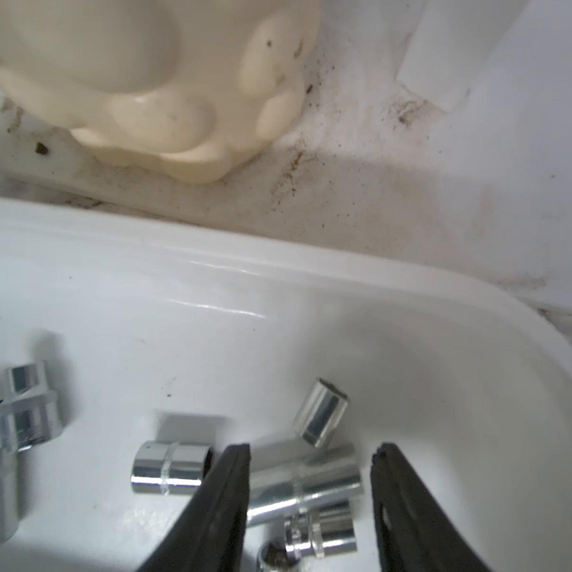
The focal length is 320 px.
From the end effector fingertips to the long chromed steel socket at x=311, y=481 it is 3 centimetres.
